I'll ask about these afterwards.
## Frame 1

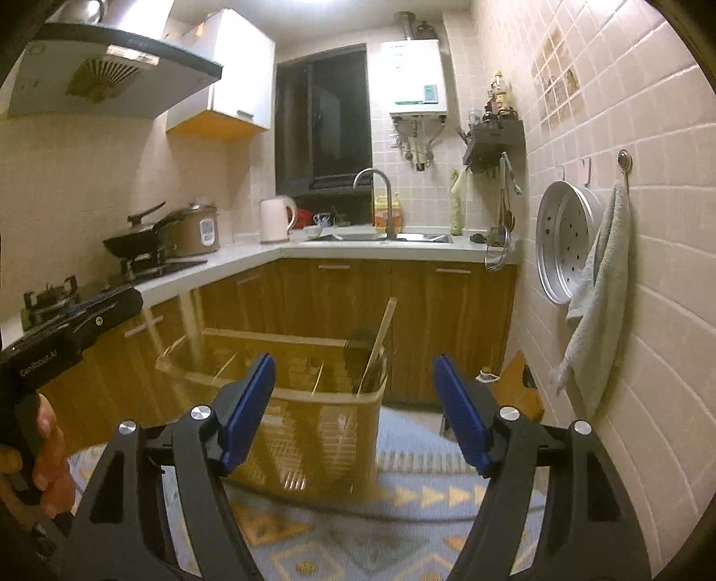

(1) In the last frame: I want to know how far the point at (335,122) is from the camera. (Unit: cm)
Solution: approx. 159.2 cm
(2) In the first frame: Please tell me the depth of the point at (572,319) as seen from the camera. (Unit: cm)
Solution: approx. 36.7 cm
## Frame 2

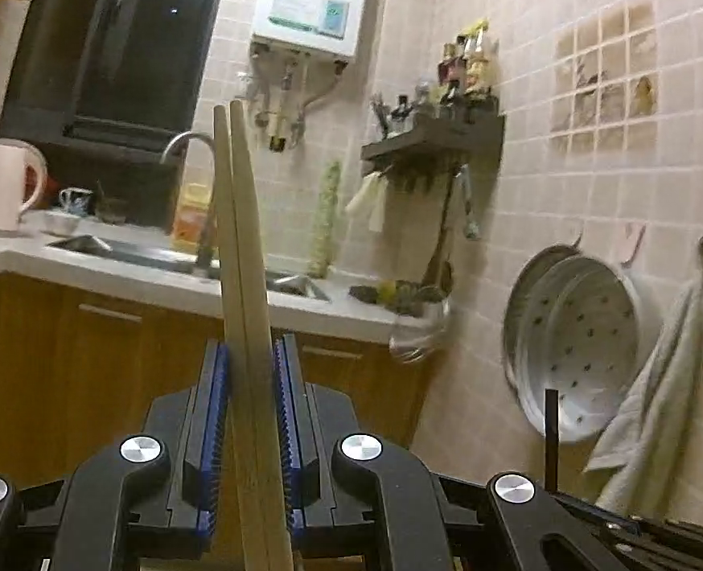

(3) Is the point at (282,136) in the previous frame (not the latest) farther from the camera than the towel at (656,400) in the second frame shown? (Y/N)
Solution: Y
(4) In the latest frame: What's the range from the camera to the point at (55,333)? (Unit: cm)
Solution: approx. 96.1 cm
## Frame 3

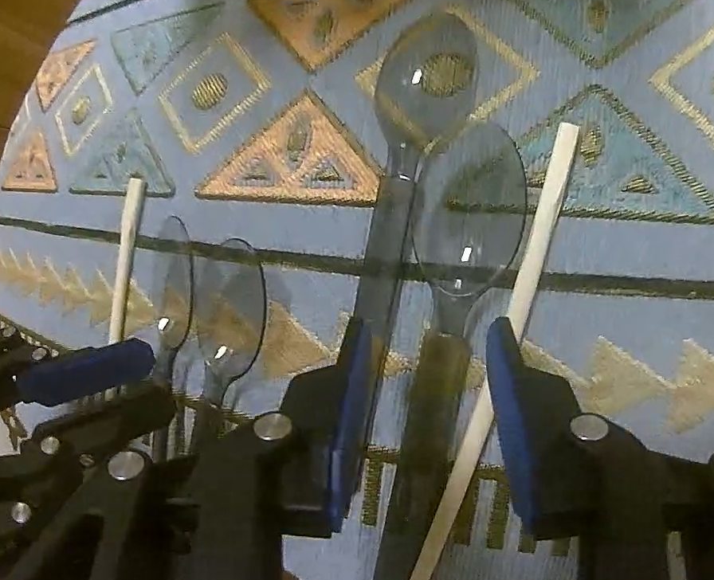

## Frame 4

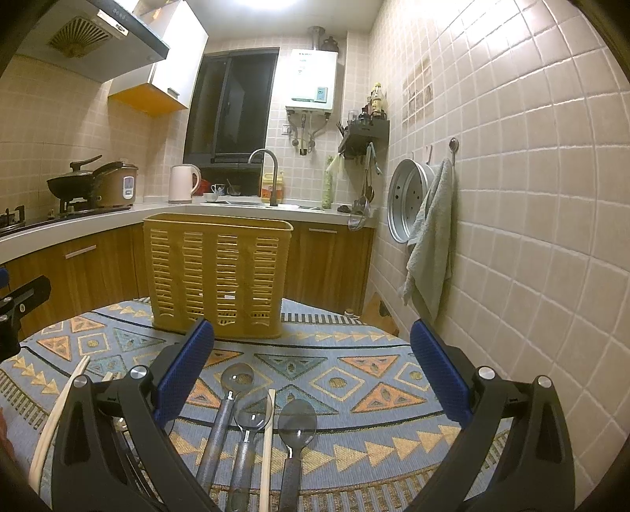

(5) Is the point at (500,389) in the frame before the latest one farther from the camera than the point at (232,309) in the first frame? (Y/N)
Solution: N
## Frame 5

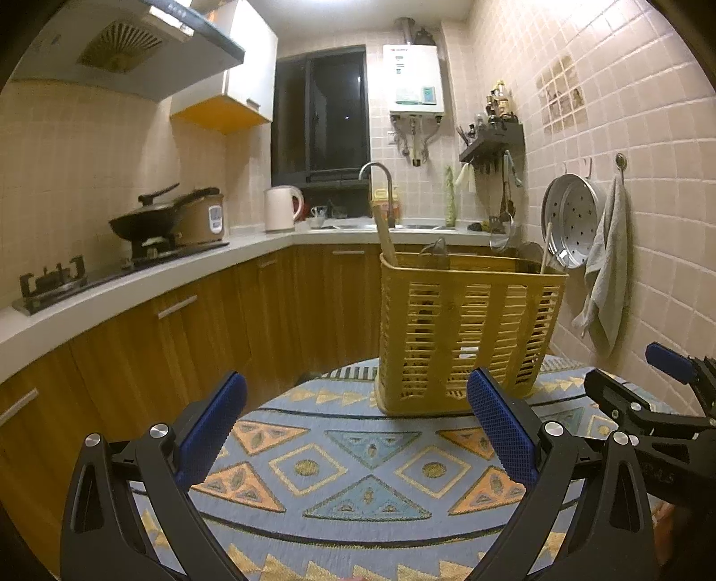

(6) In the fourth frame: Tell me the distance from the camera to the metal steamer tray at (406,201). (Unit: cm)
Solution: approx. 80.2 cm
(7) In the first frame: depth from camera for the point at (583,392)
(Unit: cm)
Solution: approx. 32.7 cm
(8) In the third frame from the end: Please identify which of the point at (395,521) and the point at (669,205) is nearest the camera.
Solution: the point at (669,205)
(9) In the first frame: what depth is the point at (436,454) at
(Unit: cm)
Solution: approx. 26.6 cm
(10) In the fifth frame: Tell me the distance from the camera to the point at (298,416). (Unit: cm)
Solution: approx. 24.8 cm
